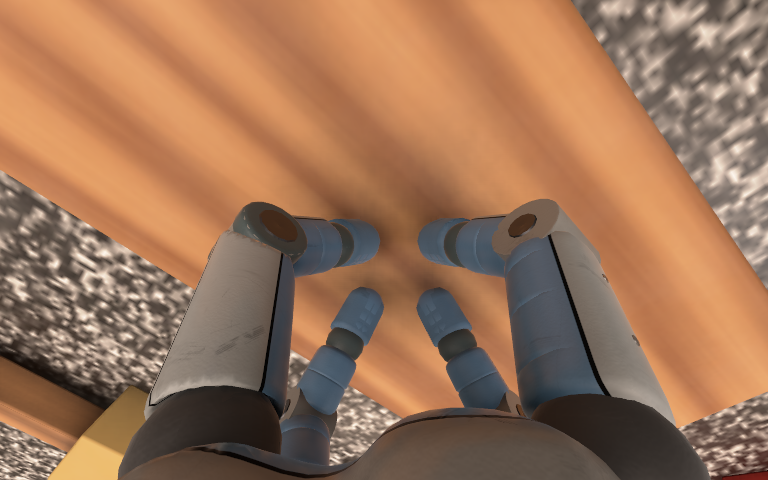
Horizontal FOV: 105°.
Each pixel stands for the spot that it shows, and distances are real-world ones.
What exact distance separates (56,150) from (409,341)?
0.22 meters

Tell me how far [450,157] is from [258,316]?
0.372 ft

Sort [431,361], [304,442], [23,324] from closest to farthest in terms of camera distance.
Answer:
[304,442]
[431,361]
[23,324]

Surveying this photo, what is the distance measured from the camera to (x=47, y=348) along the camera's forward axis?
240 mm

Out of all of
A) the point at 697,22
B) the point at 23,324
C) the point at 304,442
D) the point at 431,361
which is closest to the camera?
the point at 304,442

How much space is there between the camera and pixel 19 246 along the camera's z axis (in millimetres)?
196

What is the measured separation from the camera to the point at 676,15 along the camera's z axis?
0.420 ft

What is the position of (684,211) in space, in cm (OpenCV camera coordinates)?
(15.0, -1.4, 14.8)

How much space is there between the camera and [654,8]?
0.13 metres

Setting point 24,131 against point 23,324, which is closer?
point 24,131

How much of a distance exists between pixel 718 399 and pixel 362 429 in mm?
270

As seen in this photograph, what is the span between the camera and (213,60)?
12.7cm

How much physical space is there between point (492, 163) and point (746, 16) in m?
0.12

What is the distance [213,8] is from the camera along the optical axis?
0.390 ft

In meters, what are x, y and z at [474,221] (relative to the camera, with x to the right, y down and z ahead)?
(0.033, -0.007, 0.109)

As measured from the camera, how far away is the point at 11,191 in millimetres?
178

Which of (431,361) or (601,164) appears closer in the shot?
(601,164)

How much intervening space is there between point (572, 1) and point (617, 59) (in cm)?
3.4

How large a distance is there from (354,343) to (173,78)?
145 millimetres

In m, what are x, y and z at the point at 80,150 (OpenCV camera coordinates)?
(-0.151, -0.044, 0.147)

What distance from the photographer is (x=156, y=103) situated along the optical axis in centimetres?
13.6

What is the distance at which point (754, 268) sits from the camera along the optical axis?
0.594 feet
